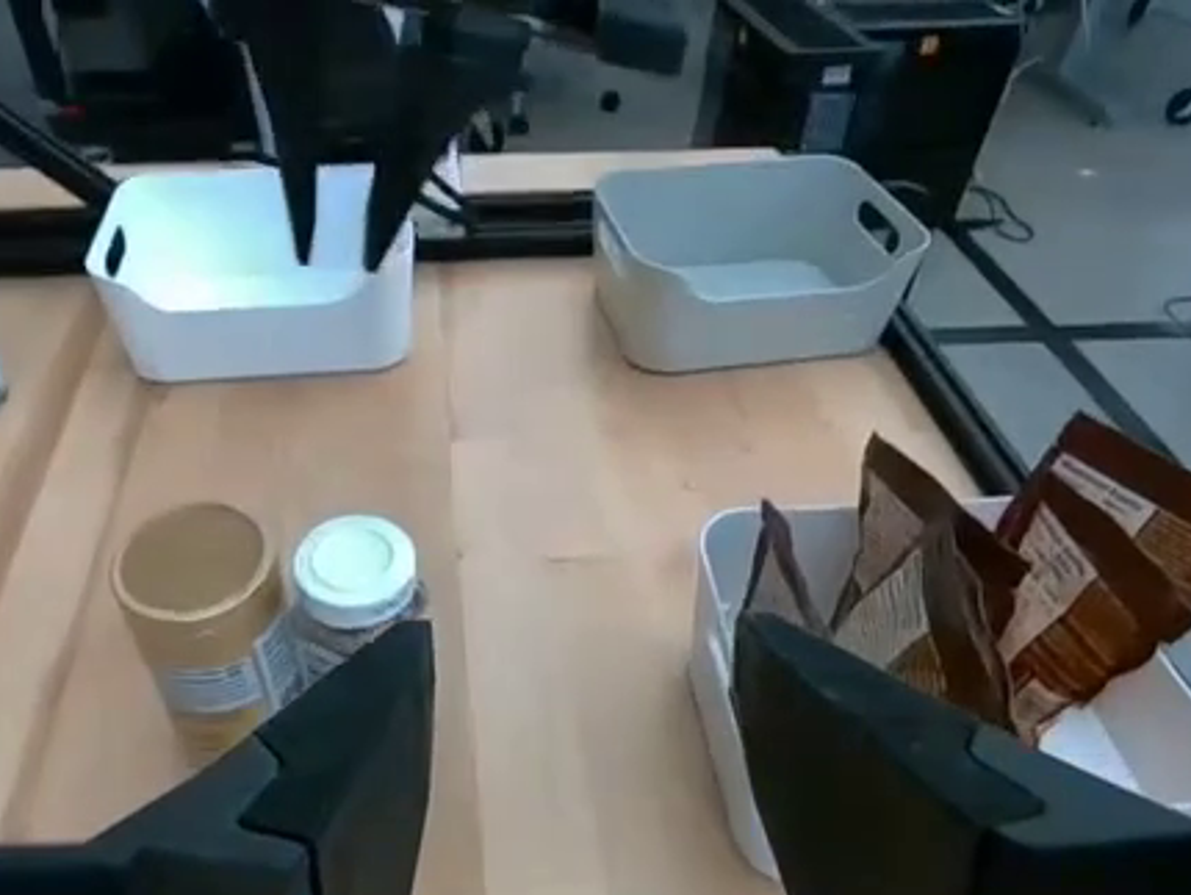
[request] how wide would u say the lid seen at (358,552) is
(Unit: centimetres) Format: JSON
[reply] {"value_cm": 4.4}
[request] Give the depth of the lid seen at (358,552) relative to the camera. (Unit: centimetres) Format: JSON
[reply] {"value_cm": 33.0}
